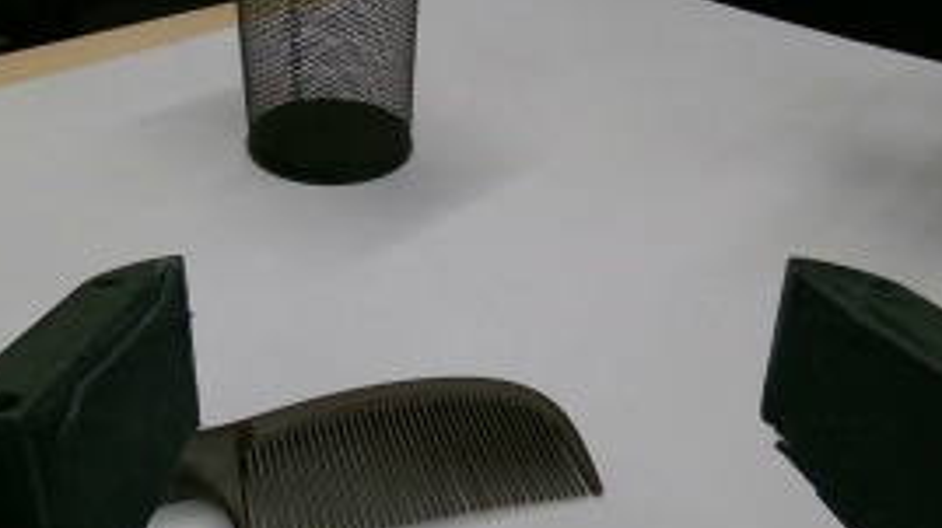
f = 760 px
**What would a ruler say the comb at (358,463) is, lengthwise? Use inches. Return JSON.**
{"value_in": 4.7}

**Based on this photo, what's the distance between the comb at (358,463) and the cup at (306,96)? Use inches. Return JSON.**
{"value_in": 7.0}

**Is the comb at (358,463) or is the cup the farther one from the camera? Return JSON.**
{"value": "cup"}

